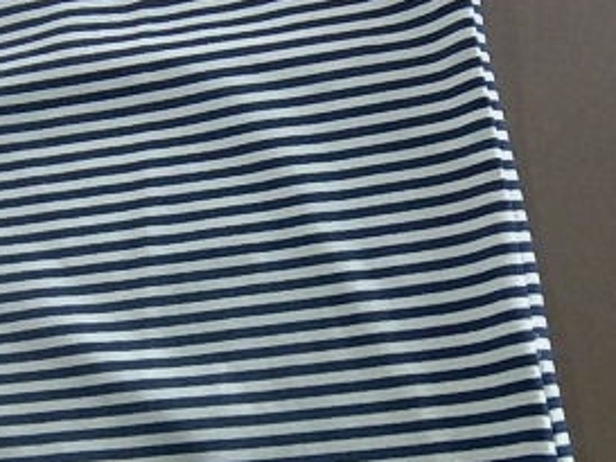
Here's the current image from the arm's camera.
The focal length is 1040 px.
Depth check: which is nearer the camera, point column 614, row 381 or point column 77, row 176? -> Point column 614, row 381
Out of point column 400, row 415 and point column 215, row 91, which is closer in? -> Point column 400, row 415
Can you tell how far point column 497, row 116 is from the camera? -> 29.8 centimetres
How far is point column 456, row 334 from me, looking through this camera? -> 28.1 centimetres
